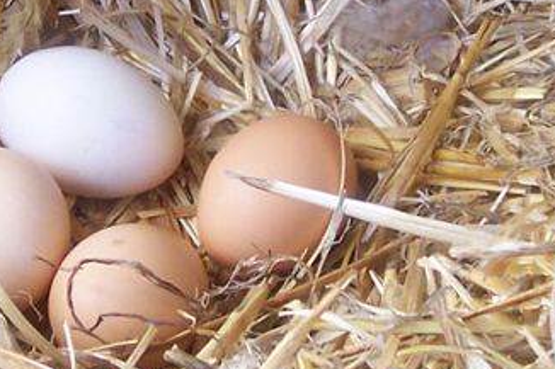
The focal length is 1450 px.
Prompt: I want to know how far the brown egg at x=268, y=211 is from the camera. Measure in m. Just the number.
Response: 0.399

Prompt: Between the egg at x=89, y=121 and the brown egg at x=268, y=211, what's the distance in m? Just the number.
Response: 0.060

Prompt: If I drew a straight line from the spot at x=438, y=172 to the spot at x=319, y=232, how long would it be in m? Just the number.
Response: 0.039

